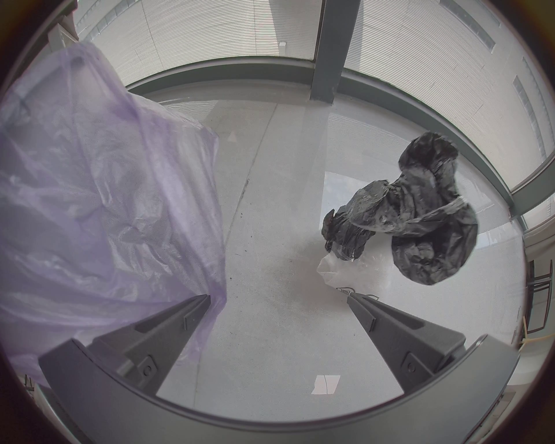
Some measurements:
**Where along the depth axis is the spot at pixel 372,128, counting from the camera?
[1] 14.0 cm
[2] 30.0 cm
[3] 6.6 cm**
[2] 30.0 cm

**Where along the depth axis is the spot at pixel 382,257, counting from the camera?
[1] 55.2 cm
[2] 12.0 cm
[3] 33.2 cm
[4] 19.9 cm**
[2] 12.0 cm

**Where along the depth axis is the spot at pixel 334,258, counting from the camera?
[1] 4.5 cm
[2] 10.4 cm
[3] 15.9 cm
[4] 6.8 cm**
[3] 15.9 cm

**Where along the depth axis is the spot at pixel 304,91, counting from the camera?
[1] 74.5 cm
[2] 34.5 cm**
[2] 34.5 cm

